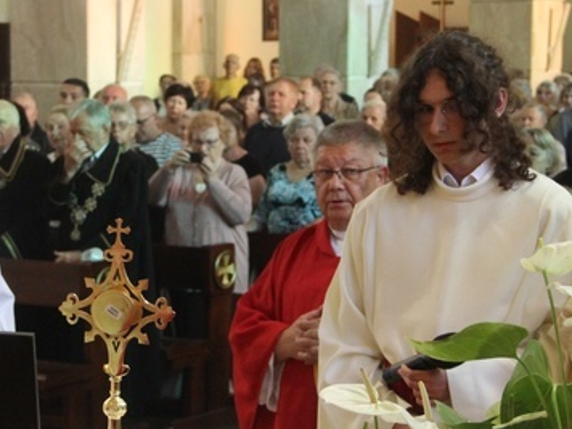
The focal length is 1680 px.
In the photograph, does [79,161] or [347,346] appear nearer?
[347,346]

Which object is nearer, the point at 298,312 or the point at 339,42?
the point at 298,312

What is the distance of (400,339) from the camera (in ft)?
13.1

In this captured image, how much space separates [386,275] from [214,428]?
15.8 feet

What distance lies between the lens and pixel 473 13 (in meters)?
18.8

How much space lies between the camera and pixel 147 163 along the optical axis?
8.62 metres

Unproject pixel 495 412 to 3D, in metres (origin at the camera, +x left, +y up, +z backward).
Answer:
(-0.32, -0.30, -2.59)

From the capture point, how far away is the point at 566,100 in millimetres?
14637

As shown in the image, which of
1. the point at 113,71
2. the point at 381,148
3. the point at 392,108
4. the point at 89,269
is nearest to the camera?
the point at 392,108

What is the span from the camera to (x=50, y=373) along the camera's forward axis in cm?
768

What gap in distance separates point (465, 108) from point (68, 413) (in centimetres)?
424

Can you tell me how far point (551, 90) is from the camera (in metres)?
15.2

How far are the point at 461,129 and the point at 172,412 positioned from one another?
499 cm

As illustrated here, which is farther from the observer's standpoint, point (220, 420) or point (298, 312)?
point (220, 420)

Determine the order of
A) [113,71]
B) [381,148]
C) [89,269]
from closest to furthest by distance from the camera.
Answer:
1. [381,148]
2. [89,269]
3. [113,71]

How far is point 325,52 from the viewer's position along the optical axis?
48.2 ft

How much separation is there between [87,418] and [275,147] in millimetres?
3943

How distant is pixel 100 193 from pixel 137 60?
15.8 feet

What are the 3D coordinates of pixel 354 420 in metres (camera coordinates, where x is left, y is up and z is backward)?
(-0.16, -0.49, -4.03)

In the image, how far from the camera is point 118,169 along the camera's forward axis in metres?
8.28

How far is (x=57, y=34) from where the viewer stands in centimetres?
1255

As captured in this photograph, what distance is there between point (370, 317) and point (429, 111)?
531mm

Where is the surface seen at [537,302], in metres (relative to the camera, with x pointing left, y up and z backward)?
(-0.58, -0.20, -3.90)
